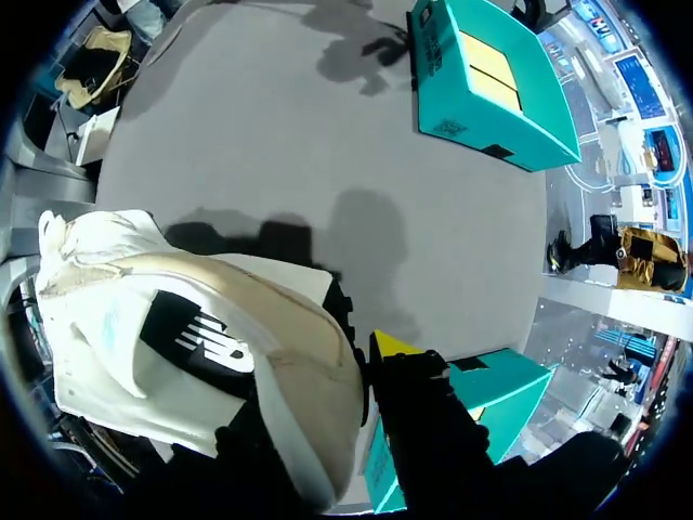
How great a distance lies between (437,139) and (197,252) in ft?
1.372

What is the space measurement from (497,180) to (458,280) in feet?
0.677

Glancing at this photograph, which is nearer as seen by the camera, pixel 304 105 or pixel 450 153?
pixel 304 105

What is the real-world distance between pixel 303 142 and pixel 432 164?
0.201 meters

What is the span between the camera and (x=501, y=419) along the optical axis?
1.071ft

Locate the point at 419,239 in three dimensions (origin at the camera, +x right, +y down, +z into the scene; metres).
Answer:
(0.107, -0.016, 0.336)

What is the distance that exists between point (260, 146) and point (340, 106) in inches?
5.32

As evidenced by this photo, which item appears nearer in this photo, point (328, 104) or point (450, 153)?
point (328, 104)

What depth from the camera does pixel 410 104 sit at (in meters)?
0.318

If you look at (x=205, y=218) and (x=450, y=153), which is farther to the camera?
(x=450, y=153)

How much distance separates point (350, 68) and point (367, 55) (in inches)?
2.05

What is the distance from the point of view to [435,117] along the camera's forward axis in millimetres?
274

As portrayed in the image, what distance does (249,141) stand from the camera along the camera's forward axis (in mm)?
286

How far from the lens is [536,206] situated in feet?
1.243

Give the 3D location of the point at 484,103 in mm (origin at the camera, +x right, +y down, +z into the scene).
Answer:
(163, -176, 198)

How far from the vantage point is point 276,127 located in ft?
0.952

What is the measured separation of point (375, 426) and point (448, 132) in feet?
1.790

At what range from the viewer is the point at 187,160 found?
10.65 inches

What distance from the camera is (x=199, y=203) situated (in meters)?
0.281

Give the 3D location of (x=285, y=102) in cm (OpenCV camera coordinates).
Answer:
(-9.7, -22.5, 28.8)

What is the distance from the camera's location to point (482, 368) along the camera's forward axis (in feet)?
1.053
